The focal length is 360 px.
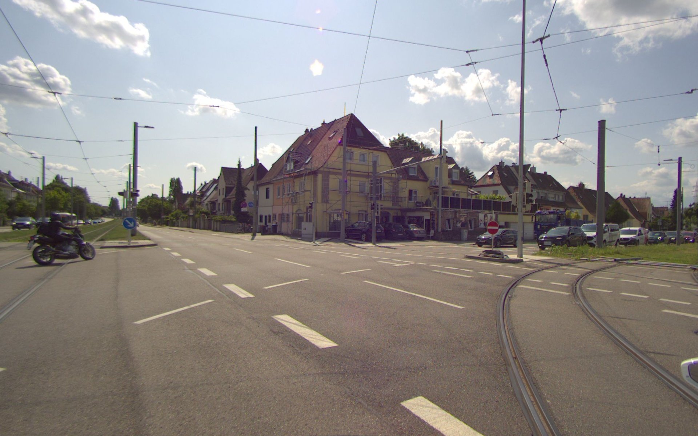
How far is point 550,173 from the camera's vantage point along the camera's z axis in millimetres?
68643

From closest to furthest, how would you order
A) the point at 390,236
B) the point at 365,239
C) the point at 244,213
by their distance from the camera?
the point at 365,239
the point at 390,236
the point at 244,213

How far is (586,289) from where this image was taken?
8.25 m

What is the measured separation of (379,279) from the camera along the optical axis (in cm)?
830

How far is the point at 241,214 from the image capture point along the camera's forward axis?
51.3 meters

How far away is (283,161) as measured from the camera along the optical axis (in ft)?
147

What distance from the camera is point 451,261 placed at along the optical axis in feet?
43.1

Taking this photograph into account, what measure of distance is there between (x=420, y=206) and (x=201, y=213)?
3944 centimetres

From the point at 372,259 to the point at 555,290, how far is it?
6.22 metres

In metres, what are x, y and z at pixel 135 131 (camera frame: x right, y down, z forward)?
(-17.23, -6.81, 28.50)

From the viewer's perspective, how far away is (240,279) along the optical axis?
25.4ft

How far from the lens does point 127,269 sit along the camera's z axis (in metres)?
8.80

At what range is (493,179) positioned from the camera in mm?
55261

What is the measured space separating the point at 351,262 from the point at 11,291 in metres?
8.02

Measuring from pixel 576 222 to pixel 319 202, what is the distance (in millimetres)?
25590

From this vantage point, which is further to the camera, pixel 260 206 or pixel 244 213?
pixel 244 213

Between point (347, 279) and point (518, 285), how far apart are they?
4.10 m

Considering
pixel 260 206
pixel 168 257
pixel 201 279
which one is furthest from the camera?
pixel 260 206

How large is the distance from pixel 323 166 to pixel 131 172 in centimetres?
1602

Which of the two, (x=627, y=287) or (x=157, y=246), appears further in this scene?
(x=157, y=246)

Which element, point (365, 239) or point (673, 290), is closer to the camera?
point (673, 290)

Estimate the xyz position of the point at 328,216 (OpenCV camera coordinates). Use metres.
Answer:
(-2.64, -0.42, 40.96)

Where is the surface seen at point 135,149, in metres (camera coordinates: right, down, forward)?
(-17.23, -5.46, 28.46)
